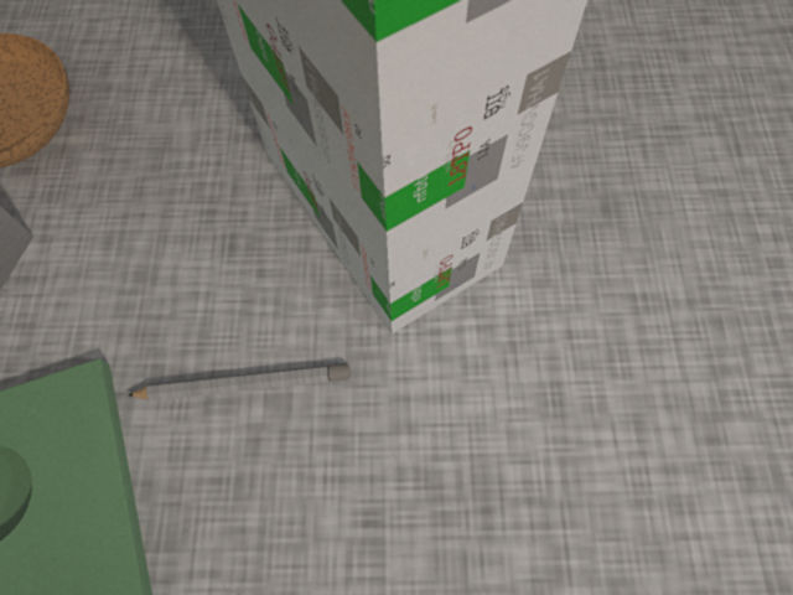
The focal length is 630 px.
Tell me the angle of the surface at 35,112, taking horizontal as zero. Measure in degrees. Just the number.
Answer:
0
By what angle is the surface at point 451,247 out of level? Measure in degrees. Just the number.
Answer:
90
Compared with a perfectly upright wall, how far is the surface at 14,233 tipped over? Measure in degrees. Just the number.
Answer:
0
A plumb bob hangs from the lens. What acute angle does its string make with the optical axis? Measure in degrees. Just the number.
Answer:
24
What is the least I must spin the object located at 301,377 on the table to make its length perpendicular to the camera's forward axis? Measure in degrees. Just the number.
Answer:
6
